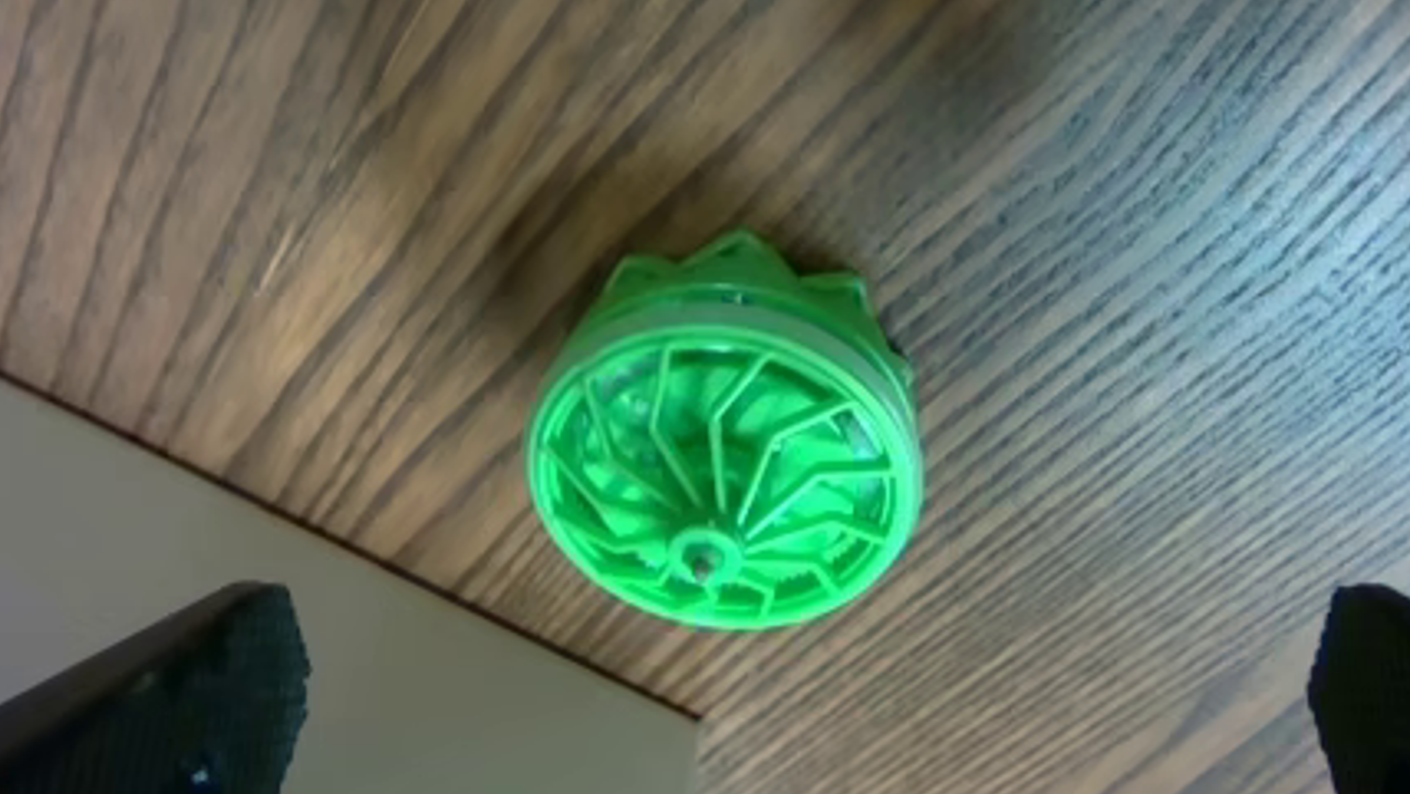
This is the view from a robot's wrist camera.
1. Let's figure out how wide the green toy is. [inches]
1.9 inches
